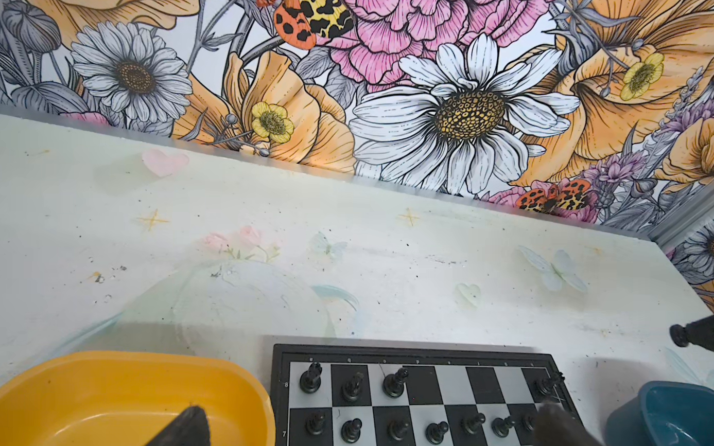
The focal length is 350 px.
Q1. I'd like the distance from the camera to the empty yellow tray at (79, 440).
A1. Approximately 24.6 centimetres.

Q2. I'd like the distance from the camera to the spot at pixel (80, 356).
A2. Approximately 22.9 centimetres.

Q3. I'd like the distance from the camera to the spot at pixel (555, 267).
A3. Approximately 54.5 centimetres.

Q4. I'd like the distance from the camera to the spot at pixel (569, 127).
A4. Approximately 54.4 centimetres.

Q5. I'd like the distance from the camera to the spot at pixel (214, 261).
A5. Approximately 38.1 centimetres.

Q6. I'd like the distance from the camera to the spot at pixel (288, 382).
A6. Approximately 29.7 centimetres.

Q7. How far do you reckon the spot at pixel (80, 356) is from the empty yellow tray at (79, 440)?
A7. Looks like 6.4 centimetres.

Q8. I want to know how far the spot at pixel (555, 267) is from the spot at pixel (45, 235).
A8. Just about 65.4 centimetres.

